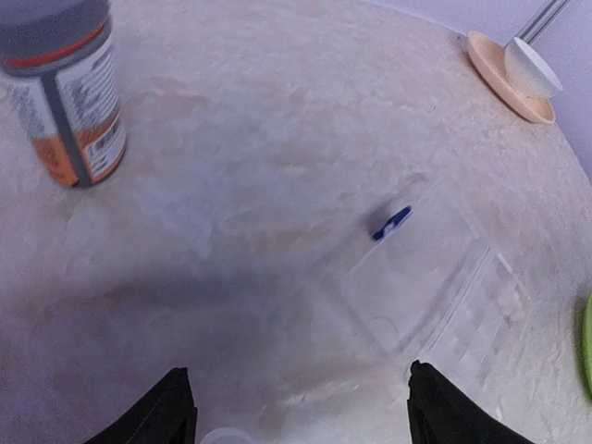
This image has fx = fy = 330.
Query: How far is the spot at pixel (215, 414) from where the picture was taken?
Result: 13.1 centimetres.
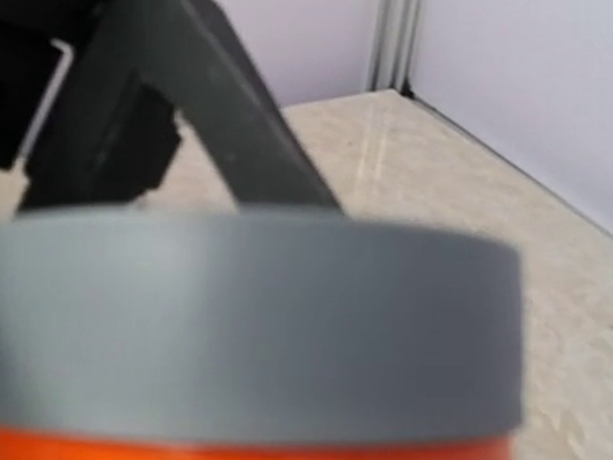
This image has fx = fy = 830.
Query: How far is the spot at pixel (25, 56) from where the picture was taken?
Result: 14.2 centimetres.
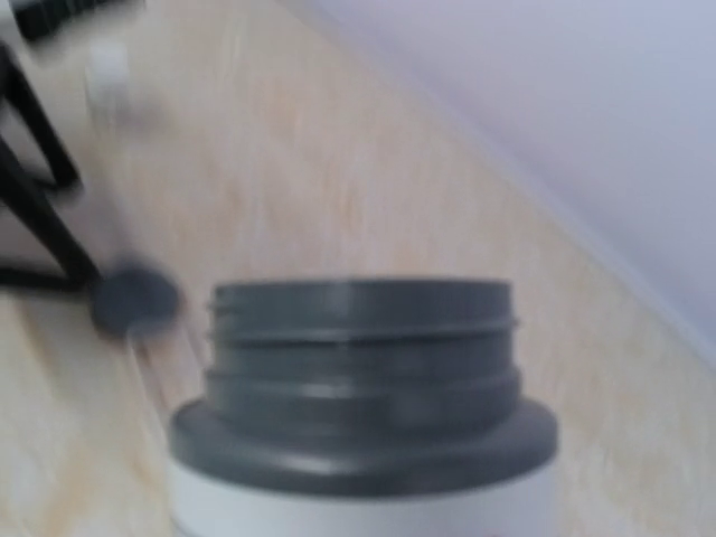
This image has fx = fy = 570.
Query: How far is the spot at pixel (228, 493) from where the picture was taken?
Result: 6.3 centimetres.
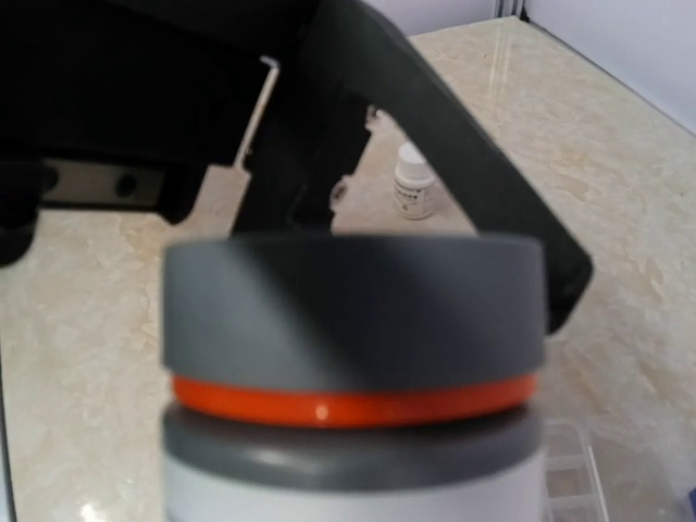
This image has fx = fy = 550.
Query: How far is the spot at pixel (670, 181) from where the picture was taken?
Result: 49.6 centimetres.
